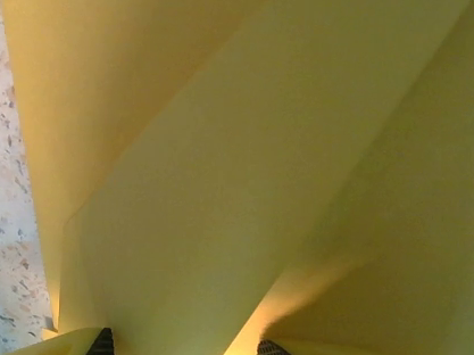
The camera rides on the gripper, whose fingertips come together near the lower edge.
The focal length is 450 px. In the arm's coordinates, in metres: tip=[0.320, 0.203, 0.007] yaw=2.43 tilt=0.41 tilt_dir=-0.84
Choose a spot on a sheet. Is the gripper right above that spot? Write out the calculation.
Sheet: at (221, 134)
Spot straight below the gripper: (195, 347)
Error right in the image ≈ 0.004 m
Error up in the image ≈ 0.047 m
Image right, in the arm's axes = (cos(yaw), sin(yaw)) = (cos(2.43), sin(2.43)) = (-0.757, 0.653)
Image up, in the arm's axes = (-sin(yaw), cos(yaw)) = (-0.653, -0.757)
Move = error right * image right + error up * image up = 0.004 * (-0.757, 0.653) + 0.047 * (-0.653, -0.757) = (-0.034, -0.033) m
Goal = tip + move = (0.320, 0.203) + (-0.034, -0.033) = (0.286, 0.170) m
Distance to move = sqrt((-0.034)^2 + (-0.033)^2) = 0.047 m
Lined up (within 0.02 m)? 0.047 >= 0.02, so no
